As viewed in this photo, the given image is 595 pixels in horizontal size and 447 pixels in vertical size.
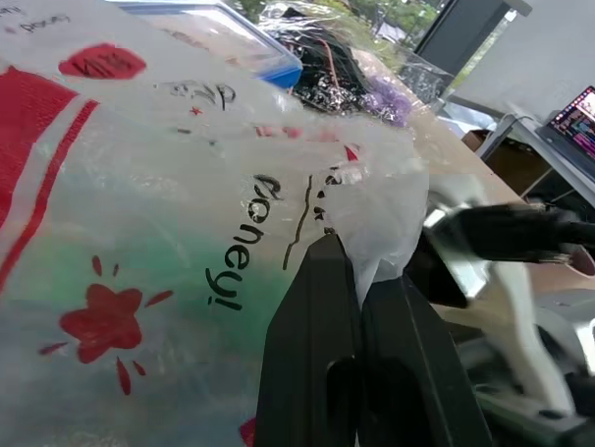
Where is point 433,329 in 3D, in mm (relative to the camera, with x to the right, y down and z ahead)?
(23, 18, 66)

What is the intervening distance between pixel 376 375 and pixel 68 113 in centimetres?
10.3

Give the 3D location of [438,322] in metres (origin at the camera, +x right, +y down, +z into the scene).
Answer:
(0.025, 0.017, 0.067)

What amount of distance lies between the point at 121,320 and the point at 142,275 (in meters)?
0.012

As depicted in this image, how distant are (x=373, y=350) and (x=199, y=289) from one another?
0.055 m

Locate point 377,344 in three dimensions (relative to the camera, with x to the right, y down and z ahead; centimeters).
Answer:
(1.3, 2.0, 6.3)

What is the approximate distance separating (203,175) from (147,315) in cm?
4.1

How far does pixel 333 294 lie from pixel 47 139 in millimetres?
86

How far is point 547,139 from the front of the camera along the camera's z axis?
110.5 cm

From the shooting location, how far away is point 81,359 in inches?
3.82

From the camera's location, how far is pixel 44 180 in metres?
0.099

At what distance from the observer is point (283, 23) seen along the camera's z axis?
516mm

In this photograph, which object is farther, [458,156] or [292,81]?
[458,156]

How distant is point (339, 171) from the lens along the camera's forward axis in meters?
0.116

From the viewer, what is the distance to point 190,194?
10.8 centimetres

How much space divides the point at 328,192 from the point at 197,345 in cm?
5.2

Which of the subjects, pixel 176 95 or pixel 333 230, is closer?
pixel 333 230

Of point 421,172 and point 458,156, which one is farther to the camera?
point 458,156

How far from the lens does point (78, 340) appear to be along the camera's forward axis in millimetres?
97

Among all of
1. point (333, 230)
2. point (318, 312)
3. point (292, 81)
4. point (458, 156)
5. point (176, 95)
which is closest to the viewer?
point (318, 312)

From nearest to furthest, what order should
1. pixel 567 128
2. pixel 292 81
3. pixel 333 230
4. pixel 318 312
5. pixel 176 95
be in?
pixel 318 312 < pixel 333 230 < pixel 176 95 < pixel 292 81 < pixel 567 128

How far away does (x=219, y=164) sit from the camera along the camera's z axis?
117 mm

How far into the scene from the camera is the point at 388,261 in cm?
7.8
